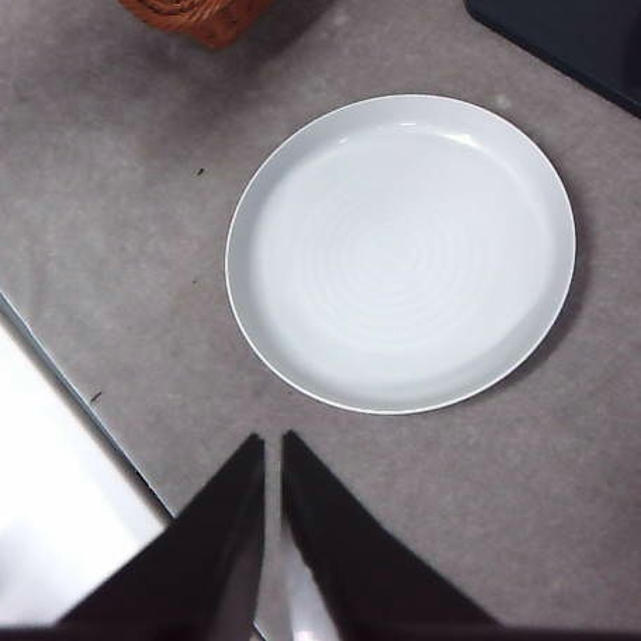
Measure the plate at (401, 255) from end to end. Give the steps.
Physical size ≈ 18.4 cm
Opposite edges: (227, 254), (574, 254)
Size in pixels = 574 − 227 = 347 px
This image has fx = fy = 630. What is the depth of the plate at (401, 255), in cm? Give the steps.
Distance = focal length × physical size ÷ size in pixels = 630 × 18.4 ÷ 347 = 33.4 cm
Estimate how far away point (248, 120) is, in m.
0.42
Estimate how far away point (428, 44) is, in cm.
39.4
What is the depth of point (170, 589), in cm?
7.2
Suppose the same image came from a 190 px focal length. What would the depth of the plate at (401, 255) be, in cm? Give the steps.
Distance = focal length × physical size ÷ size in pixels = 190 × 18.4 ÷ 347 = 10.1 cm
